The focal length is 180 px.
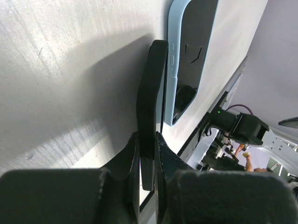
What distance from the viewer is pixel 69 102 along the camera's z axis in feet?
0.35

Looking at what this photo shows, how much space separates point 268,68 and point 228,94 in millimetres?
208

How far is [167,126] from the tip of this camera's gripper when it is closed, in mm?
131

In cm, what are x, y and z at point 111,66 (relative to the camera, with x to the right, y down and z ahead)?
(-2.6, -3.3, 12.2)

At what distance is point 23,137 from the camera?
0.09 metres

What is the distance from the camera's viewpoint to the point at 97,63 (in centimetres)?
11.1

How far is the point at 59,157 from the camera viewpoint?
0.12m

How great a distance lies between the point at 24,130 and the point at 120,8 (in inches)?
3.37

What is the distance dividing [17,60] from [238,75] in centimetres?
75.7

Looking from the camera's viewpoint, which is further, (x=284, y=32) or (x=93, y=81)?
(x=284, y=32)

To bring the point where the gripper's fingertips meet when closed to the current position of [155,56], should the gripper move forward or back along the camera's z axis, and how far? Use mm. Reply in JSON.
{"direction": "back", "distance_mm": 30}

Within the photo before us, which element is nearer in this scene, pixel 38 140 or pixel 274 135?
pixel 38 140

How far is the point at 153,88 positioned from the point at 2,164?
0.287ft

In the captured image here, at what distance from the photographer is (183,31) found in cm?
15.5

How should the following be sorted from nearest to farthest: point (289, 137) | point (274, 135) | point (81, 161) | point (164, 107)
point (81, 161)
point (164, 107)
point (274, 135)
point (289, 137)

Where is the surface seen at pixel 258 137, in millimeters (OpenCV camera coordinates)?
(313, 66, 524)

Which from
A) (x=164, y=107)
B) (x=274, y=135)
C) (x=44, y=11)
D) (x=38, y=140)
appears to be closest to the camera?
(x=44, y=11)

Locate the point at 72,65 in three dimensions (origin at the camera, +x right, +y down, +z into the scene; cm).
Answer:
(-4.2, -2.7, 9.8)

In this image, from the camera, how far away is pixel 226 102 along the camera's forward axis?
74.8 centimetres

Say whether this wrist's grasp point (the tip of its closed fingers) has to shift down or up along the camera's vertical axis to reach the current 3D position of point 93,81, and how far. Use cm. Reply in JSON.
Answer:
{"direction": "up", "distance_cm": 3.8}

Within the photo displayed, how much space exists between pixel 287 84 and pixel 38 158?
838 millimetres

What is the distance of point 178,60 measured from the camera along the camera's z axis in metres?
0.17

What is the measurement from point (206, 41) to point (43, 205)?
22.7 cm

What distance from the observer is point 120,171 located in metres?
0.07

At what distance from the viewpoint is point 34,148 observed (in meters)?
0.10

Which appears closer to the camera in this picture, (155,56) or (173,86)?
(155,56)

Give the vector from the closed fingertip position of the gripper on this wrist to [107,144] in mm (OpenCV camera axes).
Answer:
(-36, 9, 13)
